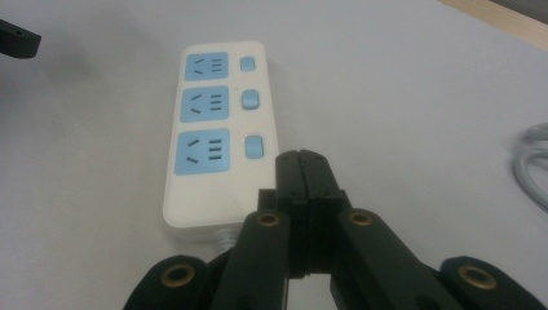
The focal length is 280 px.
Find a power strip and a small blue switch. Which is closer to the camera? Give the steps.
Power strip: at (222, 151), depth ≈ 18.1 cm
Small blue switch: at (250, 96), depth ≈ 20.6 cm
Comparison: 18.1 < 20.6
Closer: power strip
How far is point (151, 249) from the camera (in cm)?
17.6
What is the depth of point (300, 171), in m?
0.099
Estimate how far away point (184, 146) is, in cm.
18.3
